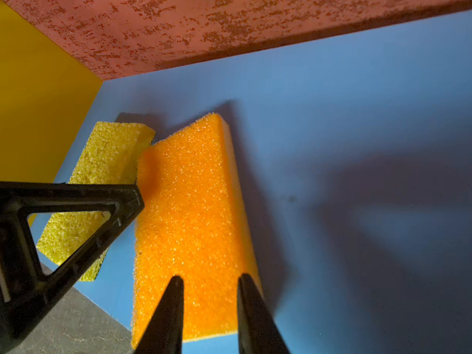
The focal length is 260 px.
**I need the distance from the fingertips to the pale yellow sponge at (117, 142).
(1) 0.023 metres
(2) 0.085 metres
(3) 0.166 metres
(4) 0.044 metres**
3

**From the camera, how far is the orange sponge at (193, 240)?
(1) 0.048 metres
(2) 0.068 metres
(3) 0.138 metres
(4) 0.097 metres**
3

